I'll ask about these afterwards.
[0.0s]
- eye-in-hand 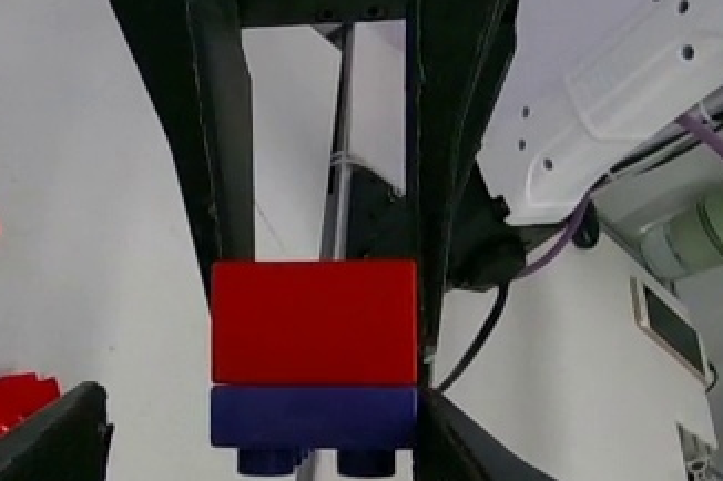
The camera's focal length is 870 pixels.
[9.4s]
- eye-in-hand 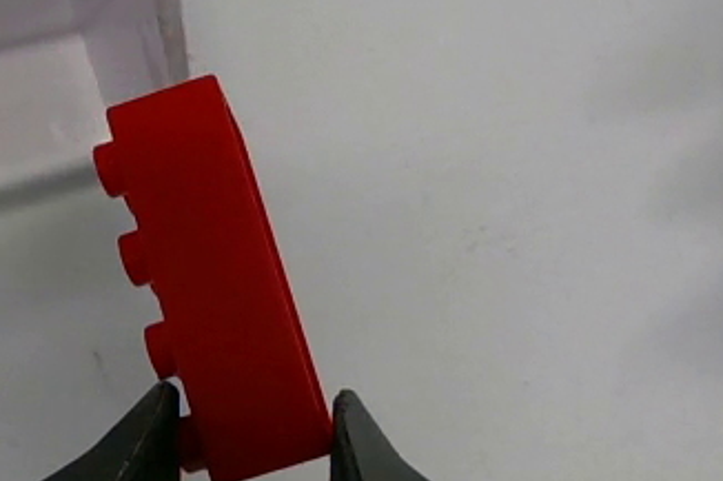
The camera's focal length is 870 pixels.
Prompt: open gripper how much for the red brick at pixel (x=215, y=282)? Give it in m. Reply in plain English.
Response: The span of the red brick at pixel (x=215, y=282) from edge to edge is 0.020 m.

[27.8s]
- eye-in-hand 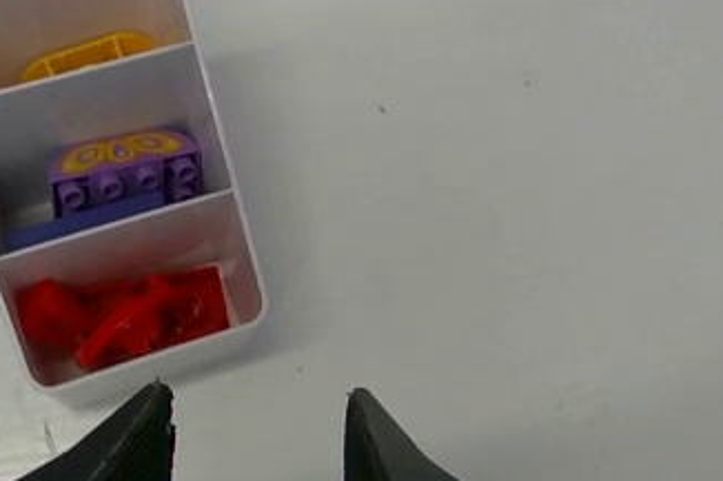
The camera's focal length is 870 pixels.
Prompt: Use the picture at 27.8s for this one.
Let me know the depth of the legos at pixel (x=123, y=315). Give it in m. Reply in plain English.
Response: Relative to the camera, the legos at pixel (x=123, y=315) sits at a depth of 0.340 m.

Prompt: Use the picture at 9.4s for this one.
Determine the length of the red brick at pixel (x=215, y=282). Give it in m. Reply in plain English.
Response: The longest side of the red brick at pixel (x=215, y=282) is approximately 0.063 m.

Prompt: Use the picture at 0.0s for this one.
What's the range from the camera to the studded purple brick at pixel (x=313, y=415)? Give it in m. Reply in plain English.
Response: By my estimate, the studded purple brick at pixel (x=313, y=415) is 0.130 m from the camera.

